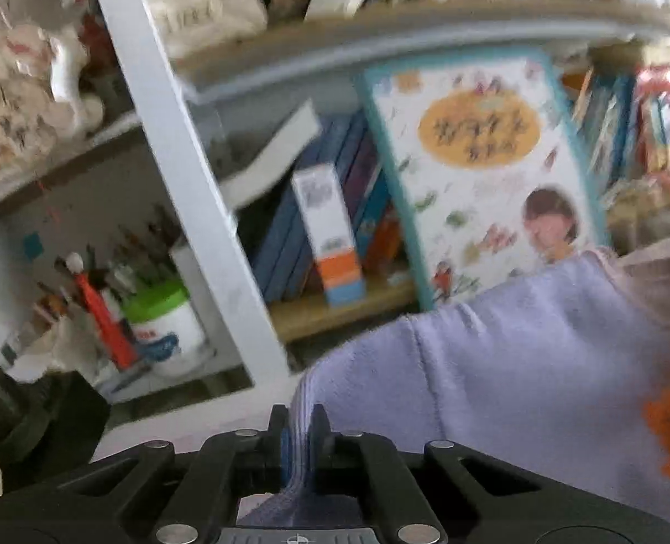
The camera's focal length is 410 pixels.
3D dist point x=517, y=148 to point x=265, y=409 ... 0.383 m
point x=509, y=123 distance from lens ... 0.411 m
direct distance point x=509, y=123–point x=322, y=334 ... 0.326 m
3D dist point x=412, y=84 to point x=445, y=229 ... 0.161 m
point x=517, y=148 camera distance ... 0.412 m
